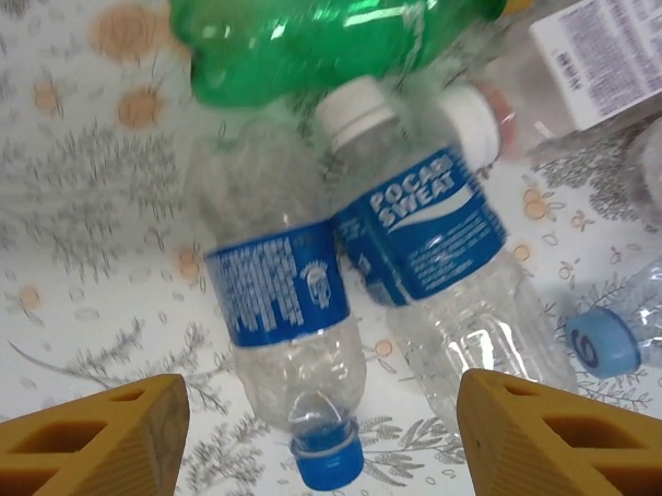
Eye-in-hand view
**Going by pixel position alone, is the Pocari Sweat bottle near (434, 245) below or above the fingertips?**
The Pocari Sweat bottle near (434, 245) appears above the fingertips in the camera image.

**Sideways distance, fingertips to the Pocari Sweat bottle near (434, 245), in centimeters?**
Estimate: 4.2cm to the right.

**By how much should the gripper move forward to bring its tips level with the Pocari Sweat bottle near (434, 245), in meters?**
About 0.073m.

